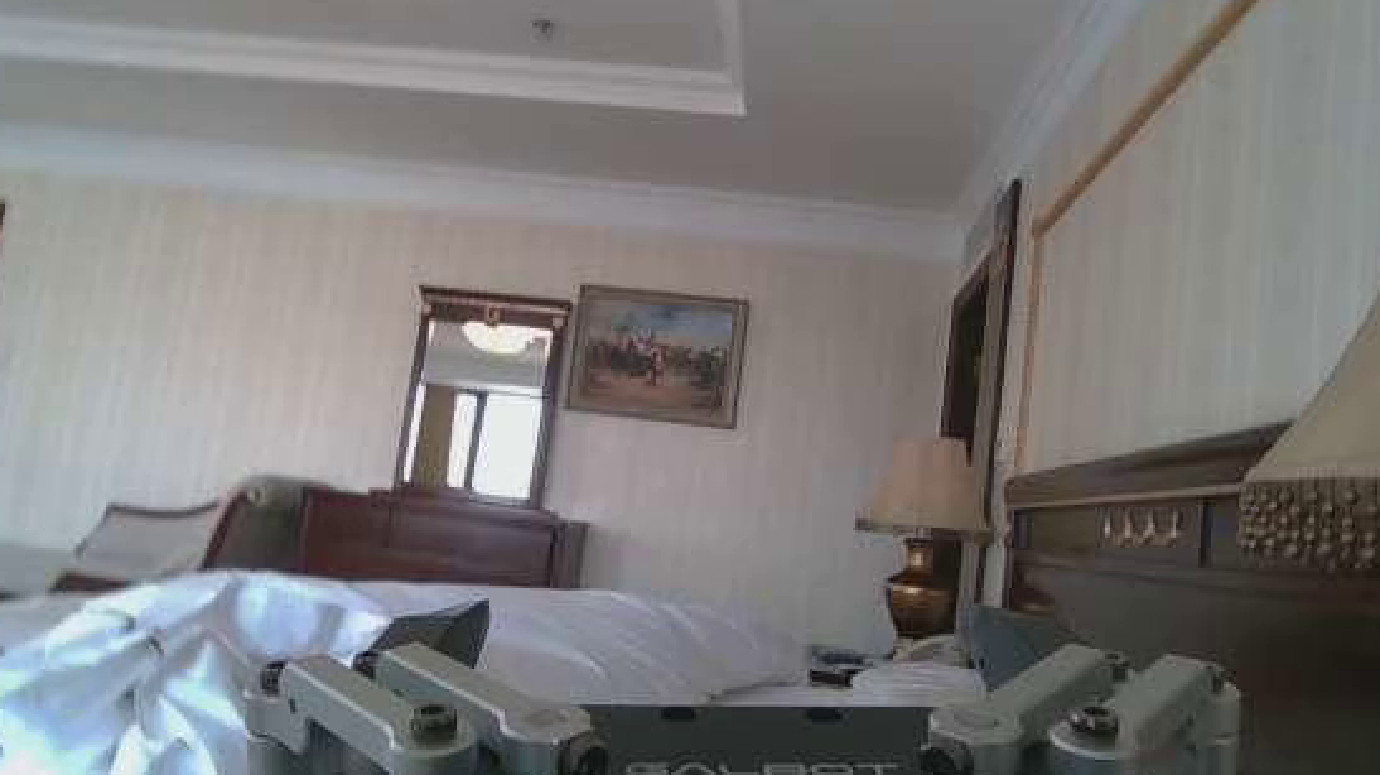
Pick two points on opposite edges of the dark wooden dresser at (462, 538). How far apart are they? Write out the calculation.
Actual size ≈ 114.7 cm
Edges: (301, 532), (581, 543)
Size in pixels = √((581 − 301)² + (543 − 532)²) = 280 px
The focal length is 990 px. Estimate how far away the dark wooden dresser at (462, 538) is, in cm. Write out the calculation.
Depth = focal length × actual size ÷ size in pixels = 990 × 114.7 ÷ 280 = 405.5 cm
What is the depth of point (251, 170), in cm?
474.3
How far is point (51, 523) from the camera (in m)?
4.583
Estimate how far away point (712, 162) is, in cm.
415.8
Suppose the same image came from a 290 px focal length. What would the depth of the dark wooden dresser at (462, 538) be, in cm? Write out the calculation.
Depth = focal length × actual size ÷ size in pixels = 290 × 114.7 ÷ 280 = 118.8 cm
